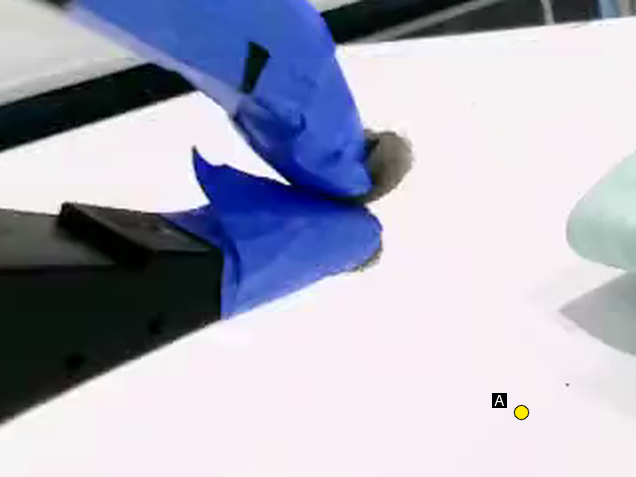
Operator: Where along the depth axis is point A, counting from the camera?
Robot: 17.9 cm
